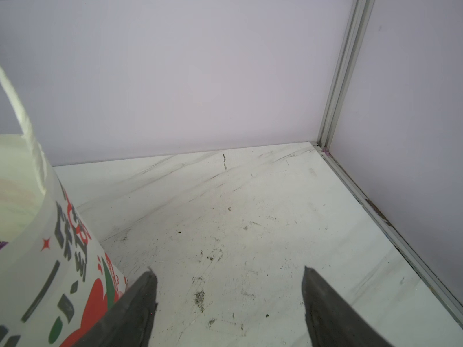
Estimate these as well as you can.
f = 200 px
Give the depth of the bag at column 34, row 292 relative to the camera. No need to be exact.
About 10 cm.
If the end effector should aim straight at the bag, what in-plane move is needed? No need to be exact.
Left 10 cm and down 1 cm.
